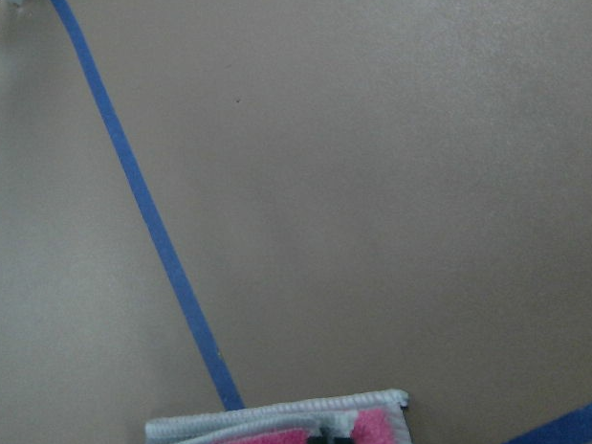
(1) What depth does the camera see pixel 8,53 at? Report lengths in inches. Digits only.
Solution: 12.6
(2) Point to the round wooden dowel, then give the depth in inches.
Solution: Not visible
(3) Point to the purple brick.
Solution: No purple brick in this image
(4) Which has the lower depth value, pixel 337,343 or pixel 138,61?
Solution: pixel 337,343
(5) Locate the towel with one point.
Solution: 274,432
